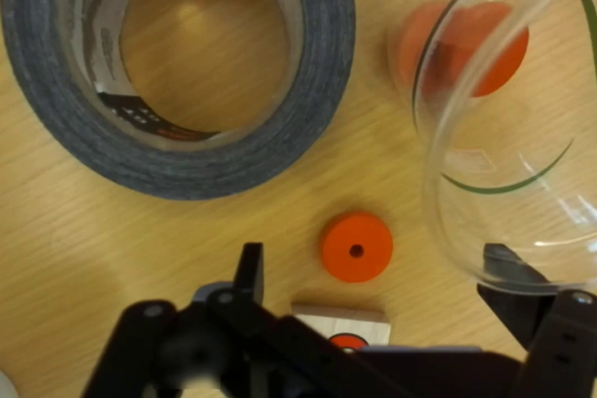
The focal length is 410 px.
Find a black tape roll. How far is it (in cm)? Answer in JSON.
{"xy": [175, 163], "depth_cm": 15.1}
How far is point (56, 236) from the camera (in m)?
0.204
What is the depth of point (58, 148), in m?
0.193
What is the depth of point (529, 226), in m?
0.215
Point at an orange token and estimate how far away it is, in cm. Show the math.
Location: (357, 239)
Edge pixels: (320, 247), (392, 247)
Apparent size = 392 - 320 = 72 px
Physical size ≈ 3.7 cm
Distance = focal length · physical size / apparent size = 410 · 3.7 / 72 = 21.1 cm
